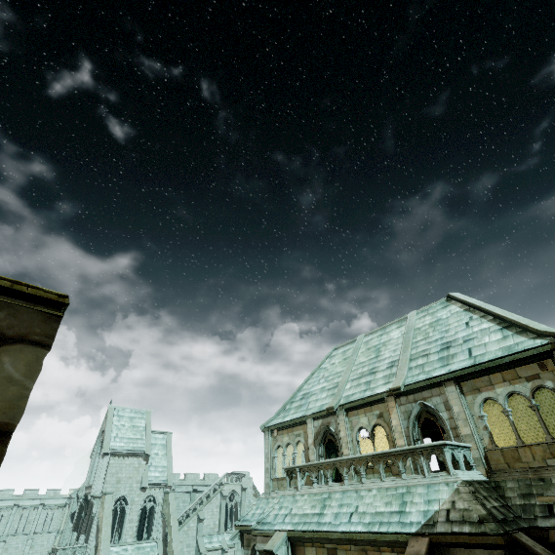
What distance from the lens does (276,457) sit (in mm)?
20927

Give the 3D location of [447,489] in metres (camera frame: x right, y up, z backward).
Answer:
(5.87, -7.34, -10.50)

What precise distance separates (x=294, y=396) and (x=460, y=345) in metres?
12.9

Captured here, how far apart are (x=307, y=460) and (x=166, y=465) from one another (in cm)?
2942

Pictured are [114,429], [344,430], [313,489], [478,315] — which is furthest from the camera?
[114,429]

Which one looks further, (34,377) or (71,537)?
(71,537)

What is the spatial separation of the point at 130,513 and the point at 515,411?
39628mm

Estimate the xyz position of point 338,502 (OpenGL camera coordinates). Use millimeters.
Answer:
(2672, -9741, -13218)

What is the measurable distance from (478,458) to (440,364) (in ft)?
13.9

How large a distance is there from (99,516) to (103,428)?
924cm

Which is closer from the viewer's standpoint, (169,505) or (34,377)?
(34,377)

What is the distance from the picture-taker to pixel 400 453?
12445 millimetres

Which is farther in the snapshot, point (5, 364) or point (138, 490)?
point (138, 490)

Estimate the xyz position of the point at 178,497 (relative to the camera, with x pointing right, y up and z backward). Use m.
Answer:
(-12.95, -29.35, -41.31)

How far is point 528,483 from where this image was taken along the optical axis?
10.6 m

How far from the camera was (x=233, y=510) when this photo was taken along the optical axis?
4251 centimetres

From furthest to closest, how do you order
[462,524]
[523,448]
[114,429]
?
[114,429], [523,448], [462,524]

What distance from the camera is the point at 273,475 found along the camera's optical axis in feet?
67.1

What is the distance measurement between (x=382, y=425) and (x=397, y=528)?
5639mm

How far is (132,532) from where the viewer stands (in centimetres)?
3419

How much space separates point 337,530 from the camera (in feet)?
39.4

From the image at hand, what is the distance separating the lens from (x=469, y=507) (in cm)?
953

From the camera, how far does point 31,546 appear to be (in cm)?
5328
